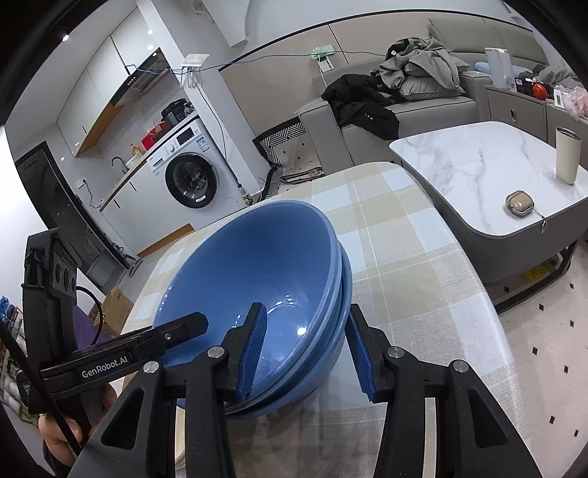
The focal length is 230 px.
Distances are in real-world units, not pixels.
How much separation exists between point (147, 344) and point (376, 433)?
0.205 metres

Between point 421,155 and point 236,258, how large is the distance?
0.693 m

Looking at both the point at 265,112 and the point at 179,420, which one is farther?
the point at 265,112

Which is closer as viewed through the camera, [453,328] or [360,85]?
[453,328]

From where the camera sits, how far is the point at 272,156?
2189mm

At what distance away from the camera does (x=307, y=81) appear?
5.478 feet

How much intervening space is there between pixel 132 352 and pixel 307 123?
1.474 metres

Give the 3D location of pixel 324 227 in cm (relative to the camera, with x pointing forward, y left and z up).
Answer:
(14.8, -1.4, 1.8)

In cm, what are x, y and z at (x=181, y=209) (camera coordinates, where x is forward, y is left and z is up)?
(202.3, 125.0, 45.3)

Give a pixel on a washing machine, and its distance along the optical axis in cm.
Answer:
(191, 177), 184.0 cm

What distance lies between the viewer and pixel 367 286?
257 millimetres

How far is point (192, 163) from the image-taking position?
1.706 metres

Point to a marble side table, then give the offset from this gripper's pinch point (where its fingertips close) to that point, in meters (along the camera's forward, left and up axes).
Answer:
[489, 173], offset (0.297, -0.500, 0.255)

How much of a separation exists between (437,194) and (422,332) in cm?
42.0

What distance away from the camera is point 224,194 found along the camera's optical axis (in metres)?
1.852

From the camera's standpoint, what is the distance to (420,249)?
0.847ft

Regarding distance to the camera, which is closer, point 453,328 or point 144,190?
point 453,328

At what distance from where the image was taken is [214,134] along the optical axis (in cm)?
150.9

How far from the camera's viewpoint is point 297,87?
5.622ft
